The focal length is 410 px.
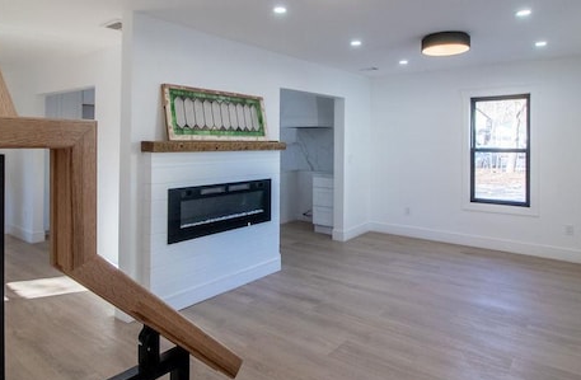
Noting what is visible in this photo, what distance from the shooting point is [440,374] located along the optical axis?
8.55 ft

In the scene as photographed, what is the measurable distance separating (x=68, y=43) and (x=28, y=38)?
0.36m

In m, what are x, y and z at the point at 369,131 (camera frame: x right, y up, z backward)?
(1.30, 0.96, -6.58)

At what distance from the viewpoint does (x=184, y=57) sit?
3.73 m

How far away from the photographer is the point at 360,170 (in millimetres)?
6434

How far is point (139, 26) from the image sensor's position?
11.1ft

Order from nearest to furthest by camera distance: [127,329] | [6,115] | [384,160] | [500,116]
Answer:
[6,115], [127,329], [500,116], [384,160]

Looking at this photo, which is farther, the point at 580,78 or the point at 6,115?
the point at 580,78

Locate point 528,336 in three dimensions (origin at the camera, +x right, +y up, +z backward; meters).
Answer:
(1.83, -1.12, -3.08)

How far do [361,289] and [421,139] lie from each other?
2943mm

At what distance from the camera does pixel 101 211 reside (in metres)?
4.75

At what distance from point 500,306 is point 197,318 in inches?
105

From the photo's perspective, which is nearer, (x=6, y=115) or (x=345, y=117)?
(x=6, y=115)

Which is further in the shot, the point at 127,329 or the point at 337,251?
the point at 337,251

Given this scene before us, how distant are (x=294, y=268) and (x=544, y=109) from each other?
375 cm

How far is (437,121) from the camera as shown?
589 cm

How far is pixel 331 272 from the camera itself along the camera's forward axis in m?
4.63

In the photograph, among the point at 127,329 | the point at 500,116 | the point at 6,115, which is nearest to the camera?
the point at 6,115

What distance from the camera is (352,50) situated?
4563mm

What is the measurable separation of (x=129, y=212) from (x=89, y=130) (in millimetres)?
3094

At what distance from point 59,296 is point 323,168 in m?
4.75

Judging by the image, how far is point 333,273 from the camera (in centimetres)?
458

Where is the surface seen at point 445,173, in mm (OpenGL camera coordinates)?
(2285, 246, -5862)
